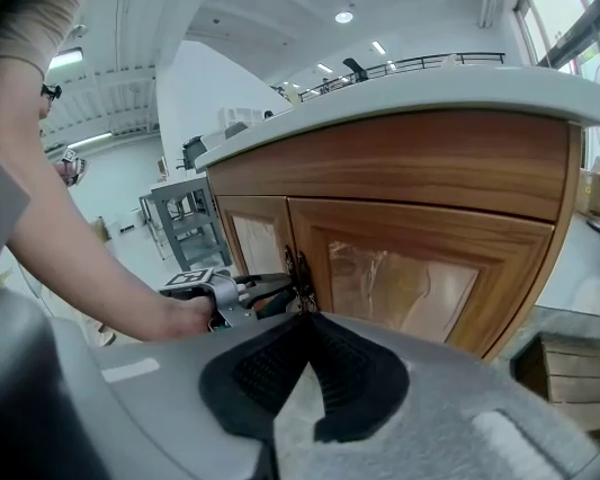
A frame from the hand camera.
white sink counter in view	Yep.
